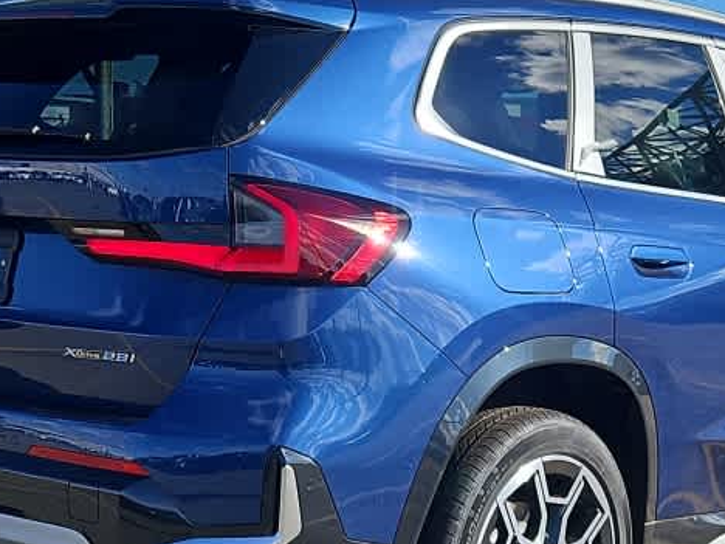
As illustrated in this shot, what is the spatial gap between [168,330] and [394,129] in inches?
26.7

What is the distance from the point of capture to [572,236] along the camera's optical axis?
3.65 meters

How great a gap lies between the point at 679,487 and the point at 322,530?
3.93ft

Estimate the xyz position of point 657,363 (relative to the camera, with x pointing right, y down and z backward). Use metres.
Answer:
(0.74, 0.23, -3.83)

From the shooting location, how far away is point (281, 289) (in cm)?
316

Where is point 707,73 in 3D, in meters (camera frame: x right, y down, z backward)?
(0.97, -0.55, -4.32)

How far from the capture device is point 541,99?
12.5 feet

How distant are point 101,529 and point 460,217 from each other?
40.5 inches

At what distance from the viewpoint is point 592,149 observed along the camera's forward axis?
3.87m

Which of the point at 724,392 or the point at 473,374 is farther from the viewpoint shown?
the point at 724,392

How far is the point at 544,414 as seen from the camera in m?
3.64

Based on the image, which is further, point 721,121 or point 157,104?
point 721,121

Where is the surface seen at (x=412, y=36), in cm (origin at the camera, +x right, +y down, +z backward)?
(12, -54, -356)

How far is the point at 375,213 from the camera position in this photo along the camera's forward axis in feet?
10.7

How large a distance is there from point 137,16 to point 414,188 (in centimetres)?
75

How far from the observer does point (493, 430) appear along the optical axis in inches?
138

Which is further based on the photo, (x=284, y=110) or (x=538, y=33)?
(x=538, y=33)

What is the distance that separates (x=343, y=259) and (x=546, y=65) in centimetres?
97

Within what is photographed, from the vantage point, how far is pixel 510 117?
3705 millimetres

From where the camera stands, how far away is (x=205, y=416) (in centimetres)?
316

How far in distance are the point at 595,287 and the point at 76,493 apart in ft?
4.29
